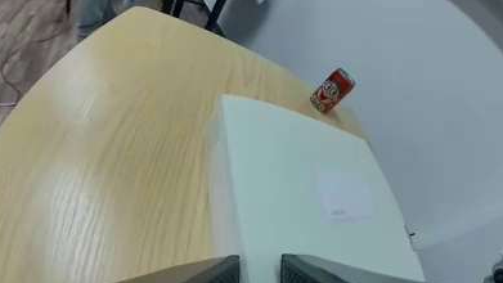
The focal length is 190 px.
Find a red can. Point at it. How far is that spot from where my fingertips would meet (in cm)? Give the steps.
Where the fingertips would meet: pixel (274, 250), depth ≈ 11.0 cm
Red can: pixel (332, 89), depth ≈ 35.8 cm
Forward = object depth − fingertip depth = 35.8 − 11.0 = 24.8 cm
Right of the fingertips ≈ 13.3 cm
Down from the fingertips ≈ -19.5 cm
Straight-line distance = √(forward² + right² + down²) = √(24.8² + 13.3² + (-19.5)²) = 34.2 cm
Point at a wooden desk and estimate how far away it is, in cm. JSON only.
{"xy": [90, 179], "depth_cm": 12.5}
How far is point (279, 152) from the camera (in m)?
0.16
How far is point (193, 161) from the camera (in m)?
0.18
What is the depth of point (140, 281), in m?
0.06
